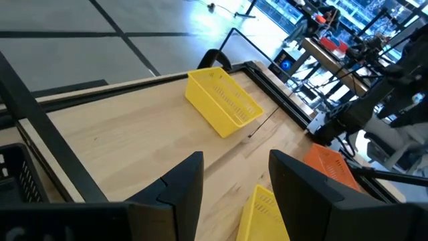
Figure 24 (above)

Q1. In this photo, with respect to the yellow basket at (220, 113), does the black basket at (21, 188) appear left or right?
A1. Left.

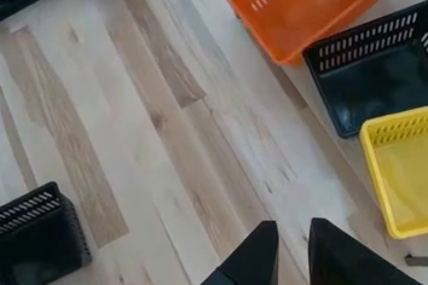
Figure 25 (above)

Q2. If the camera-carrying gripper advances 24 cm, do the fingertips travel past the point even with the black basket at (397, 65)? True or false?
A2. False.

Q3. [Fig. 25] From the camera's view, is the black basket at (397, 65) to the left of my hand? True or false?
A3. False.

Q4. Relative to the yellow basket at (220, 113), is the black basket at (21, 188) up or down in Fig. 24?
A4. Down.

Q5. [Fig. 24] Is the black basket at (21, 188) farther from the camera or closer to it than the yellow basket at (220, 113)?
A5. Closer.

